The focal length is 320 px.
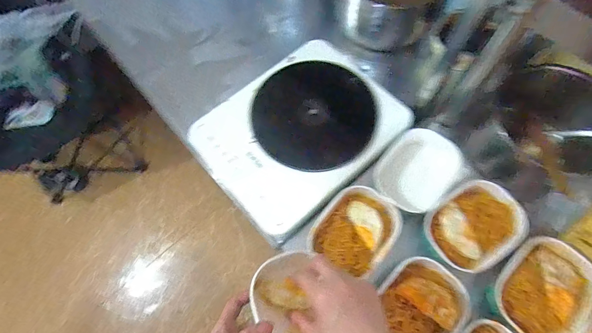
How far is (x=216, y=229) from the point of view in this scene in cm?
122.0

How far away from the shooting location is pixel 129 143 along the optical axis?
1407 mm

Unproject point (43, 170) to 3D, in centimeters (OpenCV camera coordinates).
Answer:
(-97.5, 1.5, 122.5)

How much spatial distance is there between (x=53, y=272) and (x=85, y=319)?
0.21m

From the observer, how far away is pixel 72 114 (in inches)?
47.86

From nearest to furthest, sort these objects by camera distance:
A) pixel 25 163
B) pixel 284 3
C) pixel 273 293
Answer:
pixel 273 293 → pixel 284 3 → pixel 25 163

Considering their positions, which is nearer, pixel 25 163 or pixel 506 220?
pixel 506 220

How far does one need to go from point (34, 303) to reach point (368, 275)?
132.6cm

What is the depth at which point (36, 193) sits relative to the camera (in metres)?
1.26

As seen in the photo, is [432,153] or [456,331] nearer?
[456,331]

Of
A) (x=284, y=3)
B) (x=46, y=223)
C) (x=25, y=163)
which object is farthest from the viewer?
(x=46, y=223)

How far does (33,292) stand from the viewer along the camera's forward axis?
116.7 centimetres

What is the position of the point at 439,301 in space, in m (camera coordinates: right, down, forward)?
(0.186, 0.176, 0.411)

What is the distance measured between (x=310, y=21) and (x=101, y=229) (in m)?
1.09

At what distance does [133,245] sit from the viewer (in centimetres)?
121.3

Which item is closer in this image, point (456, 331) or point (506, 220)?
point (456, 331)

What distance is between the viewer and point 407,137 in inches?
20.42

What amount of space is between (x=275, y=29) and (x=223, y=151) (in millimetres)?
367

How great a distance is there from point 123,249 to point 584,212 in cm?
132.9

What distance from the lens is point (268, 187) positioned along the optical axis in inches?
19.76

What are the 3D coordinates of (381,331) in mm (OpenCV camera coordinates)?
(76, 147, 282)

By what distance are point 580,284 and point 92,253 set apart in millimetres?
1391

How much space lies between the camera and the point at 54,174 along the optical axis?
125.5cm
